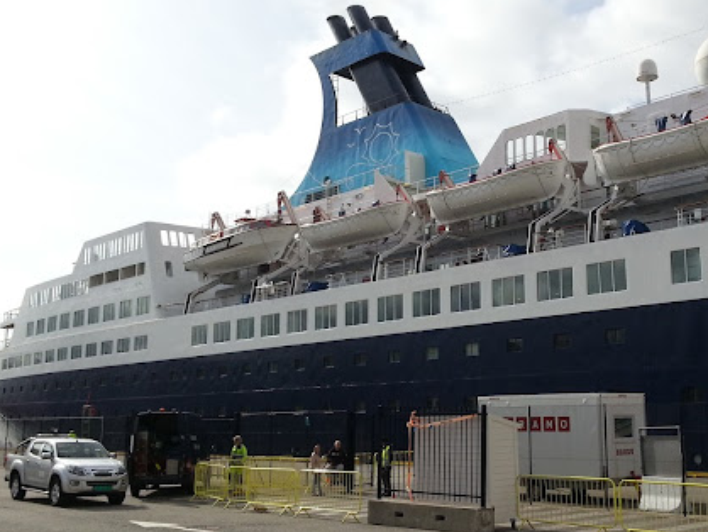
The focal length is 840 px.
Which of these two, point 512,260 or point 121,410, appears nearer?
point 512,260

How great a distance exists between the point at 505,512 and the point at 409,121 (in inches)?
1079

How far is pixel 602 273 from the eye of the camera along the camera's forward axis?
26.7 m

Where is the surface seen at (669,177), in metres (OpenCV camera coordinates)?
(10.55, -2.98, 27.33)

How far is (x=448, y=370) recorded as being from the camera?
3084 cm

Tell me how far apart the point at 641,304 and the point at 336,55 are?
80.1 feet

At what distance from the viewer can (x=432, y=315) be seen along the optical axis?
3188 centimetres

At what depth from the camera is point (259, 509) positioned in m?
19.2

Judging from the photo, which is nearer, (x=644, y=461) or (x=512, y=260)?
(x=644, y=461)

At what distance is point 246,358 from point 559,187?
18.0 meters

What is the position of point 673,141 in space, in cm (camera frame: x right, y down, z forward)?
(991, -387, 2540)

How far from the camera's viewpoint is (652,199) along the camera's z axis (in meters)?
27.9

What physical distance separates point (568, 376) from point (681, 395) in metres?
4.01

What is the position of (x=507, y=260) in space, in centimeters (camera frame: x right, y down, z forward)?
(547, -21, 2962)

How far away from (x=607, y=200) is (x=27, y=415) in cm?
4232

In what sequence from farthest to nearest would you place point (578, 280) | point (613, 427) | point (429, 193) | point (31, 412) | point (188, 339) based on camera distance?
point (31, 412) > point (188, 339) > point (429, 193) > point (578, 280) > point (613, 427)

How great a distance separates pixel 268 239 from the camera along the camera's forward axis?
134 ft

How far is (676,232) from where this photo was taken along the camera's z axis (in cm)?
2477

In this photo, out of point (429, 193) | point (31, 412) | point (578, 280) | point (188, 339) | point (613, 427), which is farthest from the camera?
point (31, 412)

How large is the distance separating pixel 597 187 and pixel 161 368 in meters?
25.9

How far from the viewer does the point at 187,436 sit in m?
22.7

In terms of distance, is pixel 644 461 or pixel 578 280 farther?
pixel 578 280

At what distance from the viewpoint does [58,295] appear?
57296 millimetres
